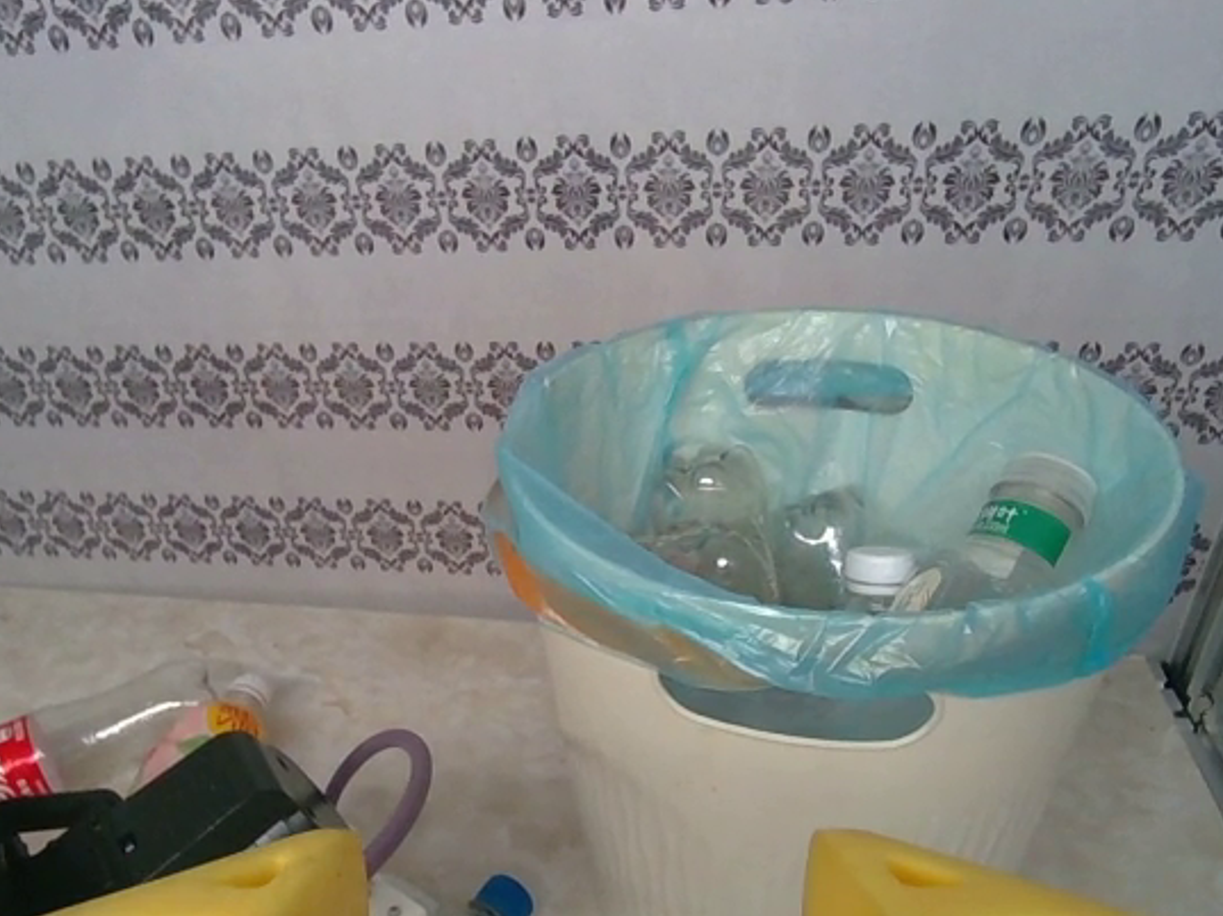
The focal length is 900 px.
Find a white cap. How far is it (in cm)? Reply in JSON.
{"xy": [1039, 468], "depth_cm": 38.6}
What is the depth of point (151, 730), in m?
0.628
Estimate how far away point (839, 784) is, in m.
0.309
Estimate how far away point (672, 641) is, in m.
0.289
